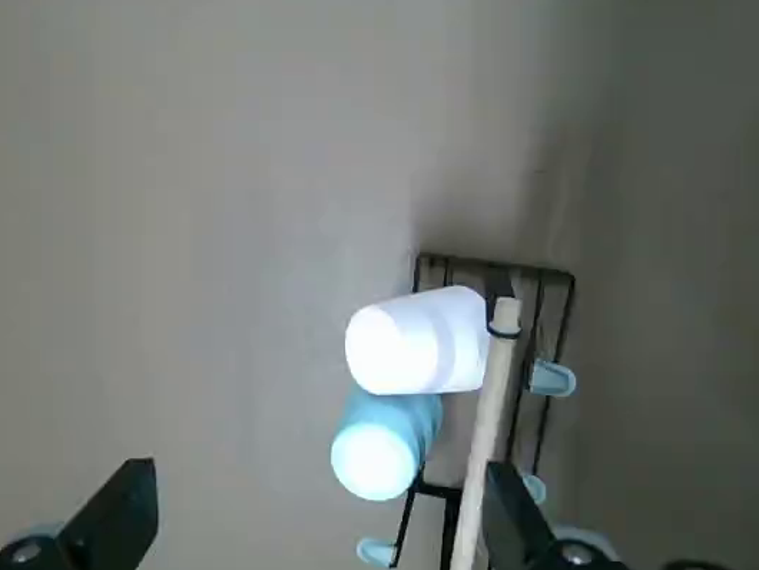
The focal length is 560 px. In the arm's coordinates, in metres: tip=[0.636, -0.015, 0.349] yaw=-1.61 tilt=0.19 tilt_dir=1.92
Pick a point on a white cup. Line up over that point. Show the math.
White cup: pixel (416, 340)
Going straight down, the gripper lands at: (402, 302)
Error right in the picture ≈ 0.010 m
Error up in the picture ≈ -0.021 m
Picture right, in the arm's axes = (cos(yaw), sin(yaw)) = (cos(-1.61), sin(-1.61)) = (-0.039, -0.999)
Picture up, in the arm's axes = (-sin(yaw), cos(yaw)) = (0.999, -0.039)
Move = error right × picture right + error up × picture up = 0.010 × (-0.039, -0.999) + (-0.021) × (0.999, -0.039) = (-0.021, -0.009) m
New position = tip + move = (0.636, -0.015) + (-0.021, -0.009) = (0.615, -0.024) m
Length of the move = √((-0.021)² + (-0.009)²) = 0.023 m
Lined up before moving (within 0.02 m)? 0.023 ≥ 0.02, so no
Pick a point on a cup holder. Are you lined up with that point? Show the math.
Cup holder: pixel (486, 411)
Going straight down, the gripper lands at: (402, 302)
Error right in the picture ≈ 0.053 m
Error up in the picture ≈ -0.055 m
Picture right, in the arm's axes = (cos(yaw), sin(yaw)) = (cos(-1.61), sin(-1.61)) = (-0.039, -0.999)
Picture up, in the arm's axes = (-sin(yaw), cos(yaw)) = (0.999, -0.039)
Move = error right × picture right + error up × picture up = 0.053 × (-0.039, -0.999) + (-0.055) × (0.999, -0.039) = (-0.057, -0.051) m
New position = tip + move = (0.636, -0.015) + (-0.057, -0.051) = (0.579, -0.066) m
Length of the move = √((-0.057)² + (-0.051)²) = 0.076 m
Lined up (within 0.02 m)? 0.076 ≥ 0.02, so no
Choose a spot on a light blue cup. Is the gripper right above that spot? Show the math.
Light blue cup: pixel (383, 446)
Going straight down, the gripper lands at: (402, 302)
Error right in the picture ≈ -0.009 m
Error up in the picture ≈ -0.087 m
Picture right, in the arm's axes = (cos(yaw), sin(yaw)) = (cos(-1.61), sin(-1.61)) = (-0.039, -0.999)
Picture up, in the arm's axes = (-sin(yaw), cos(yaw)) = (0.999, -0.039)
Move = error right × picture right + error up × picture up = -0.009 × (-0.039, -0.999) + (-0.087) × (0.999, -0.039) = (-0.087, 0.012) m
New position = tip + move = (0.636, -0.015) + (-0.087, 0.012) = (0.549, -0.003) m
Length of the move = √((-0.087)² + 0.012²) = 0.088 m
Lined up (within 0.02 m)? 0.088 ≥ 0.02, so no
